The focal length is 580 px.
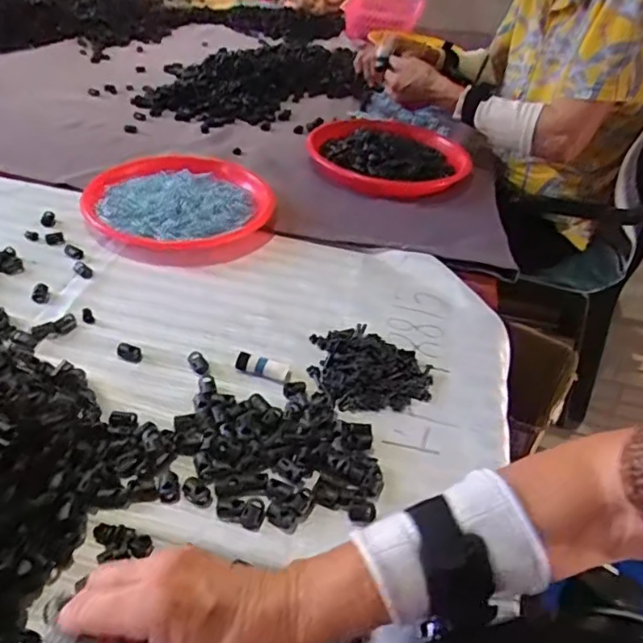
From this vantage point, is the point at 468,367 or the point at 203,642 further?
the point at 468,367

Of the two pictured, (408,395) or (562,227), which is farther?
(562,227)

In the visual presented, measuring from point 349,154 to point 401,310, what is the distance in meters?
0.29

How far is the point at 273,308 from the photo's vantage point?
1.953 feet

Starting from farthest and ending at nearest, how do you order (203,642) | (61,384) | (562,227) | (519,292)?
(519,292)
(562,227)
(61,384)
(203,642)

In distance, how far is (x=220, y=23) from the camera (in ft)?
4.02

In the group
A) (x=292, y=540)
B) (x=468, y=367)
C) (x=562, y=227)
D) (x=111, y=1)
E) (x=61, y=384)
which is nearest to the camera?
(x=292, y=540)

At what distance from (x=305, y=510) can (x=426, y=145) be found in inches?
22.49

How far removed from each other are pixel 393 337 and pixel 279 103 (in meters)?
0.55

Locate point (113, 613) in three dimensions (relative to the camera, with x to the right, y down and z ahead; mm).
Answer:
(-101, 141, 282)

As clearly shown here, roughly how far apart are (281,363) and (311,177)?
347 mm

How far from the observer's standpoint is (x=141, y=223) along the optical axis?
26.10 inches

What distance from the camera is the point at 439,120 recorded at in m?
0.85

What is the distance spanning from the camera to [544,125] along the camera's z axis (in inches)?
27.21

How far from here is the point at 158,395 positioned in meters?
0.49

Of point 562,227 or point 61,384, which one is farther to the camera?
point 562,227

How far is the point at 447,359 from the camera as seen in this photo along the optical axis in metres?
0.55

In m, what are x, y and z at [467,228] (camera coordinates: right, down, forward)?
(0.176, -0.113, 0.705)

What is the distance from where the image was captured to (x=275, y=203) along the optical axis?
0.72 meters

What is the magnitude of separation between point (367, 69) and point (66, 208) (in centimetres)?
46.5

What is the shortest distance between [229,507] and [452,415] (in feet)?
0.67

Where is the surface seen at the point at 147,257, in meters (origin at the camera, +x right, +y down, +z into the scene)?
(-0.192, -0.071, 0.645)

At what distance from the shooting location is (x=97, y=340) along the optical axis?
0.54m
